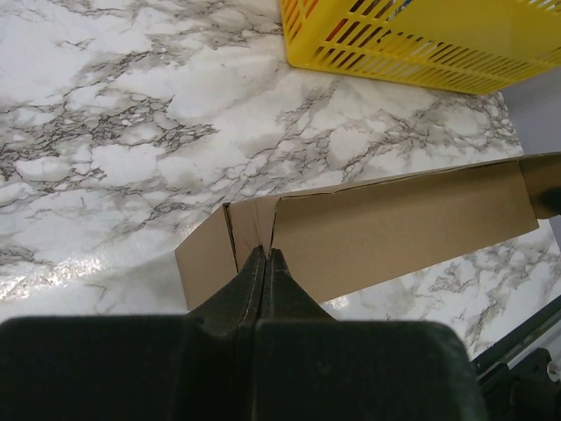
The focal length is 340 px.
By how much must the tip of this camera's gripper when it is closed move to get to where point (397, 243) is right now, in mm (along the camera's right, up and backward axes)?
(79, 1, -69)

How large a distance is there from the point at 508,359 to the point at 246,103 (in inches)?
20.48

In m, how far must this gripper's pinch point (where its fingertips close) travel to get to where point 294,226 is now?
0.04

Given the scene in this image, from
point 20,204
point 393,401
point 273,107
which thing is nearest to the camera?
point 393,401

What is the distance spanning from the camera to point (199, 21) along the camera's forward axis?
1.282 ft

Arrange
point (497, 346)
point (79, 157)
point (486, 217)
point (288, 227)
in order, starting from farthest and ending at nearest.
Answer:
1. point (497, 346)
2. point (79, 157)
3. point (486, 217)
4. point (288, 227)

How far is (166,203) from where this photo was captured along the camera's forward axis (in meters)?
0.34

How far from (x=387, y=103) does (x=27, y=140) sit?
0.43 m

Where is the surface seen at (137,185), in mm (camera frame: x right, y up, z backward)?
(-140, 28, -329)

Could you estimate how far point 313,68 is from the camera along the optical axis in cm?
43.3

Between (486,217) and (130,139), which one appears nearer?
(486,217)

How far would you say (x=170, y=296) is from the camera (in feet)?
1.06

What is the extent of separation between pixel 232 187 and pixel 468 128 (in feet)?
1.40

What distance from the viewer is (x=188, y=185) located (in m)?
0.35

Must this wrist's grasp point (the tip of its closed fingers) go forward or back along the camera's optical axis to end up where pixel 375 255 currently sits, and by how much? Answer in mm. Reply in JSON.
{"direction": "forward", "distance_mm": 60}

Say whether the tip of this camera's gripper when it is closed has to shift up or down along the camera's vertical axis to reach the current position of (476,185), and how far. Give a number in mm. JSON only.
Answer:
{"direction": "up", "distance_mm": 40}

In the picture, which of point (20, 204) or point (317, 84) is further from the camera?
point (317, 84)

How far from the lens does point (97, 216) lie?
31.0cm

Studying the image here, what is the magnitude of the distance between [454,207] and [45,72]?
371 millimetres

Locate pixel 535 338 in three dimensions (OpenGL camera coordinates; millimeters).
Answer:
(397, -196, -535)

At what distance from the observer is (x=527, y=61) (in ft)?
1.53

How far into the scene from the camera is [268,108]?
1.341 feet

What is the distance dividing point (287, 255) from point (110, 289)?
20.0cm

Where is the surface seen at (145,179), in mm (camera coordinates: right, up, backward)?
(-134, 34, -334)

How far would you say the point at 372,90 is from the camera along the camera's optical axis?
0.49 m

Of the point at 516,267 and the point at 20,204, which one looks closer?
the point at 20,204

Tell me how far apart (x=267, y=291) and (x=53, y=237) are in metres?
0.28
